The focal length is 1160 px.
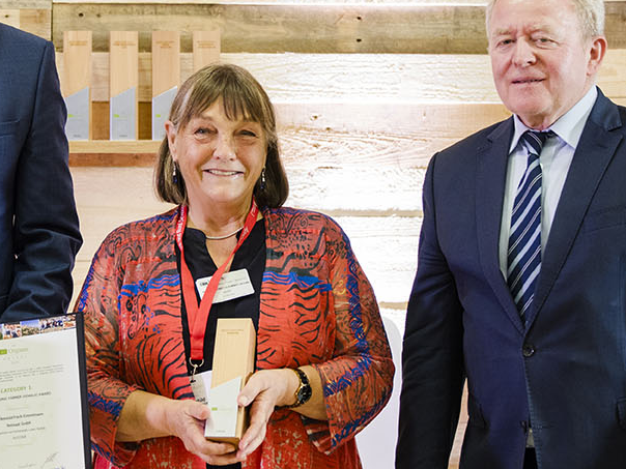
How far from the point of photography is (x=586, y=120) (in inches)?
78.6

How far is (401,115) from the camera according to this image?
353 centimetres

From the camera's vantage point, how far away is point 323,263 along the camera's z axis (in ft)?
6.74

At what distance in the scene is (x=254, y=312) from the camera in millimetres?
2016

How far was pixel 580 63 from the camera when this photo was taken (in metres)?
2.00

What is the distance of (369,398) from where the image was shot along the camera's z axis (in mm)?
1992

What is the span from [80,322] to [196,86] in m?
0.51

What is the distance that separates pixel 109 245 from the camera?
208cm

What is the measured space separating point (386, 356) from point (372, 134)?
1549 mm

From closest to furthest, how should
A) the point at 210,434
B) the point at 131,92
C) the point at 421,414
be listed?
the point at 210,434 → the point at 421,414 → the point at 131,92

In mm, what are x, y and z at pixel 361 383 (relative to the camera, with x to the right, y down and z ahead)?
(77, 248, 1982)

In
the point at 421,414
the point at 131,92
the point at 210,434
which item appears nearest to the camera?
the point at 210,434

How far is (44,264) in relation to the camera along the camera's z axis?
198 centimetres

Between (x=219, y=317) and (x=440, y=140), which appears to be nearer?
(x=219, y=317)

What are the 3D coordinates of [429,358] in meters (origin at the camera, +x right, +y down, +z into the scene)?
(0.20, 0.22, 2.11)

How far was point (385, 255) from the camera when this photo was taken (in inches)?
139

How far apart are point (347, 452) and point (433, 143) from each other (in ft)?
5.44

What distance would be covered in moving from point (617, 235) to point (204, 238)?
0.69 m

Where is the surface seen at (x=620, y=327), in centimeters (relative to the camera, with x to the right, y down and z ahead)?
(47, 14, 191)

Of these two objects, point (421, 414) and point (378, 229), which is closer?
point (421, 414)

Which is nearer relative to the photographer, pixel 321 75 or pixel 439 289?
pixel 439 289

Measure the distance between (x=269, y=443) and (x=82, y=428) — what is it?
1.07 feet

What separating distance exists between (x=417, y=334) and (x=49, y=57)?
833mm
